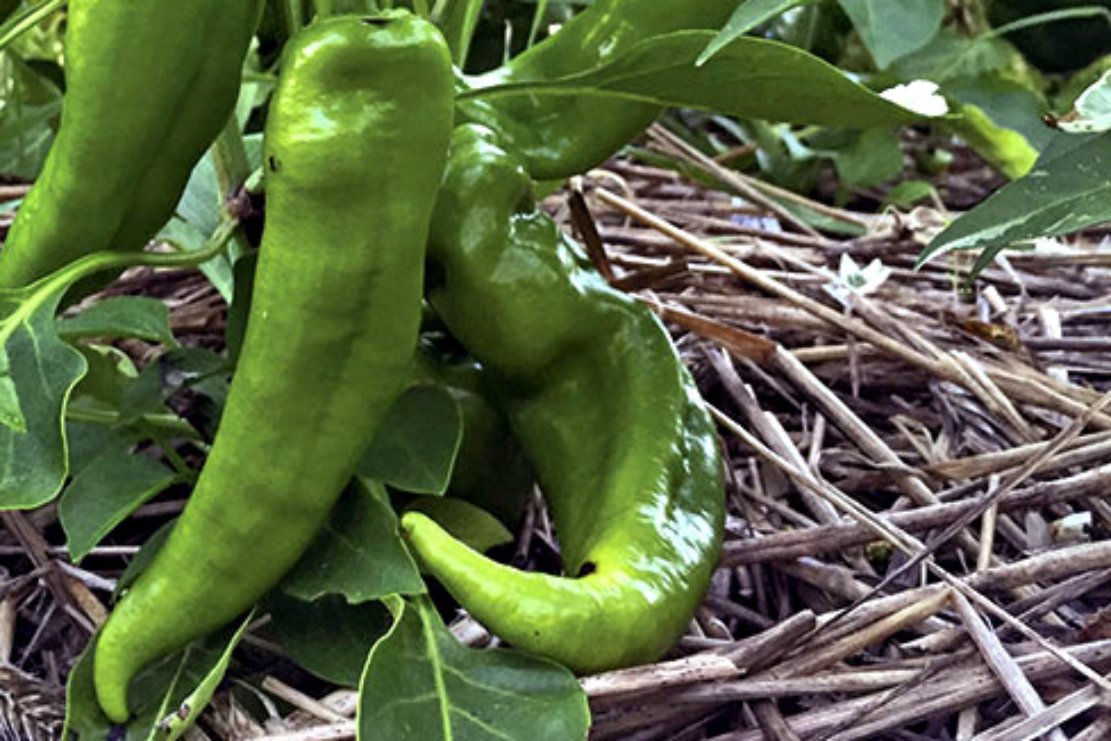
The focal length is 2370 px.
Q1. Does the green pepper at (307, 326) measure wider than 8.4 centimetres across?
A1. no

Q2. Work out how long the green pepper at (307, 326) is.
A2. around 18.8 centimetres

